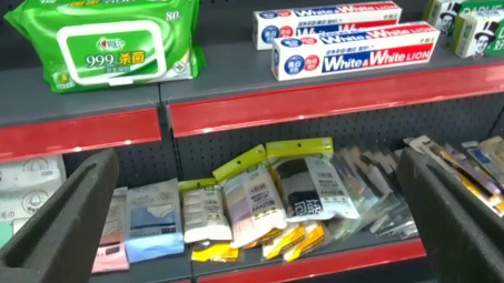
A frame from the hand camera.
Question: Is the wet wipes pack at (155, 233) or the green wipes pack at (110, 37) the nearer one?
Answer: The green wipes pack.

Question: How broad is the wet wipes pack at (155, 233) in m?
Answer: I'd estimate 0.109 meters.

